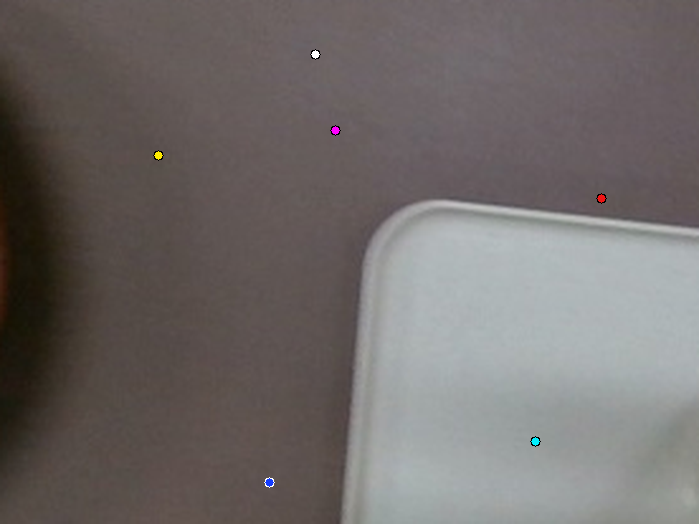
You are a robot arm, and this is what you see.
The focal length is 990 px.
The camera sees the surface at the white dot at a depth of 17.8 inches.
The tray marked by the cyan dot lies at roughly 17.1 inches from the camera.
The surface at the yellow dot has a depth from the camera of 18.6 inches.
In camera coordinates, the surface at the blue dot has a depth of 18.5 inches.
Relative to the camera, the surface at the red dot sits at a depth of 16.6 inches.
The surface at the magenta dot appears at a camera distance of 17.8 inches.
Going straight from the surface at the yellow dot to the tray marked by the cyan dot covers 8.5 inches.
